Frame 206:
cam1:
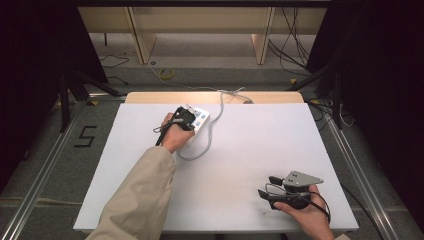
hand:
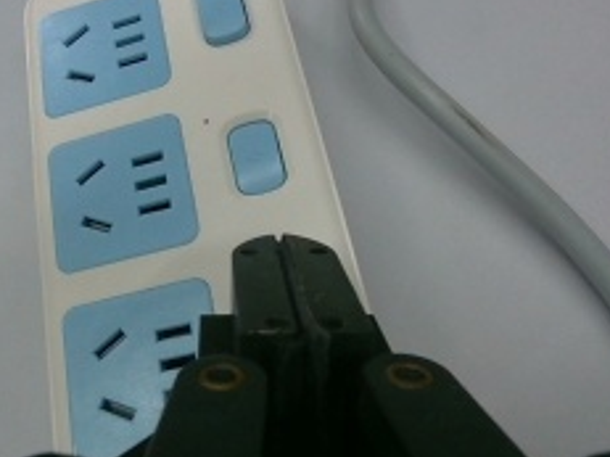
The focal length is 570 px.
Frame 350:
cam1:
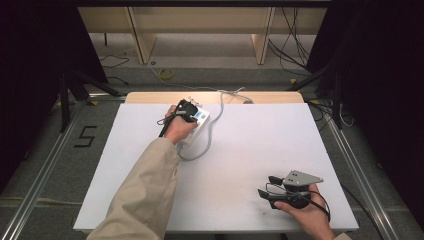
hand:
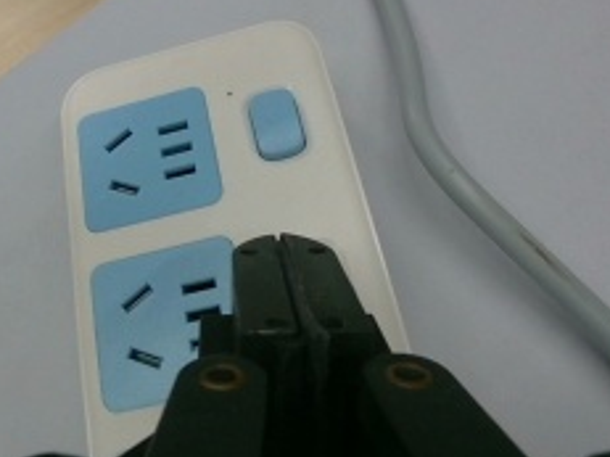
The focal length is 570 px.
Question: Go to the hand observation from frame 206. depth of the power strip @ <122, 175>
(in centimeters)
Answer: 13.2

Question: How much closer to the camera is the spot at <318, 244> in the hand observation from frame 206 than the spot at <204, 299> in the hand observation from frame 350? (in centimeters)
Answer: 2.6

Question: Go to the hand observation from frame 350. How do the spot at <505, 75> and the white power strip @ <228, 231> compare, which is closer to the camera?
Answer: white power strip @ <228, 231>

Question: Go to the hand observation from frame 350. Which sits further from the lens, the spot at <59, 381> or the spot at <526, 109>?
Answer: spot at <526, 109>

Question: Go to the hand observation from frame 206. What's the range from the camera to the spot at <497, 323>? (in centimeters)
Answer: 14.4

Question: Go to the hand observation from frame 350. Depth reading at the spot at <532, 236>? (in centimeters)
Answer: 14.5

